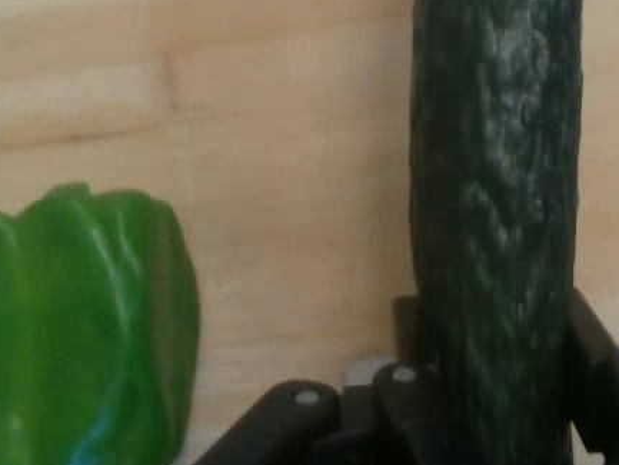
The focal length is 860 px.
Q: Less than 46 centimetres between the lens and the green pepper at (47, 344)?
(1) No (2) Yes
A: (2)
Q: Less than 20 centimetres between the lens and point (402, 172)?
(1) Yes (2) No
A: (2)
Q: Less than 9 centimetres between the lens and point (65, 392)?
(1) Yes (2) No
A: (2)
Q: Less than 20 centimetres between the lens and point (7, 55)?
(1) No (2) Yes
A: (1)
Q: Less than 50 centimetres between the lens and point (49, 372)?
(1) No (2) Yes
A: (2)
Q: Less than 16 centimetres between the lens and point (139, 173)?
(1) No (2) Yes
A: (1)
